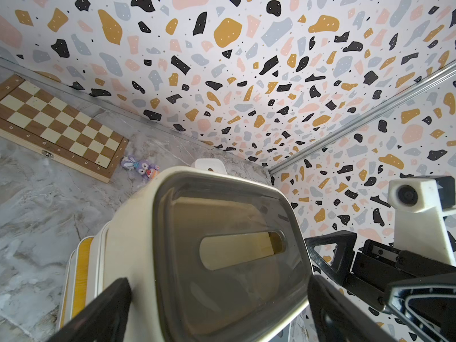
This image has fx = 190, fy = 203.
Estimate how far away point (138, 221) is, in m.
0.11
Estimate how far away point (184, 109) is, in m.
0.63
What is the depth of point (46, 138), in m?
0.39
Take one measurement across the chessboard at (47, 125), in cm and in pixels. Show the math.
Actual span ~ 12.4 cm
Opposite edges: (36, 151), (60, 99)
Span in the image = sqrt((60 - 36)**2 + (151 - 99)**2) = 57 px
